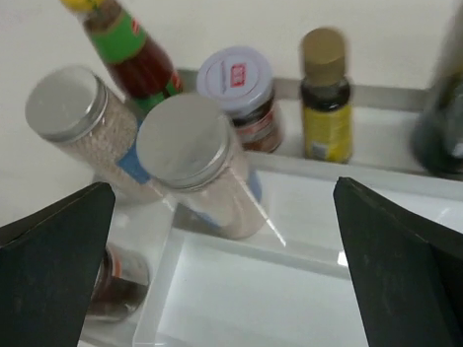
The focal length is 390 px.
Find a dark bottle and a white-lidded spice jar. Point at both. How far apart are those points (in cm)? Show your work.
Dark bottle: pixel (140, 68), depth: about 30.4 cm
White-lidded spice jar: pixel (74, 112), depth: about 24.9 cm
Offset across the image: about 4.8 cm
Depth offset = 30.4 - 24.9 = 5.5 cm
Total distance = sqrt(offset across the image^2 + depth offset^2) = sqrt(4.8^2 + 5.5^2) = 7.3 cm
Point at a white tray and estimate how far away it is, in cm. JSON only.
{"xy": [266, 302], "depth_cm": 31.1}
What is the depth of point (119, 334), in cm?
32.5
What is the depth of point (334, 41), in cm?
22.2
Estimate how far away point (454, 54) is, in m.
0.230
